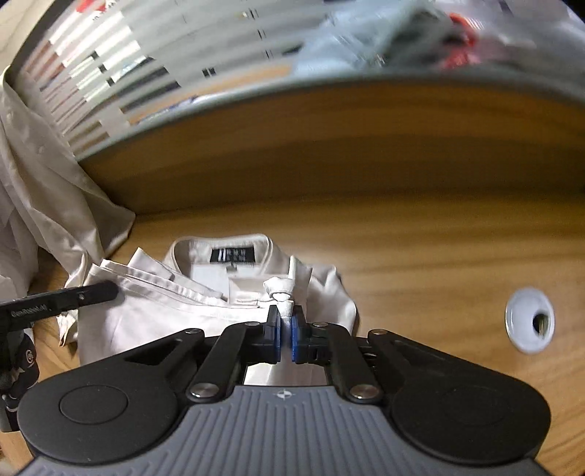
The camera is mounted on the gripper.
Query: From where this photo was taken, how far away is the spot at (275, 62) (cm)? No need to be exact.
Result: 17
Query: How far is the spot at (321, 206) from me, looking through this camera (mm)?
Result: 277
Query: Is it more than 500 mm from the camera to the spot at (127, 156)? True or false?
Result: False.
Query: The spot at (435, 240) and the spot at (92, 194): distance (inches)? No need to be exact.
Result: 17
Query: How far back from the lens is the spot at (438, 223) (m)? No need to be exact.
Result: 0.23
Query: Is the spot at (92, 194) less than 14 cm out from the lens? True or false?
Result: False.
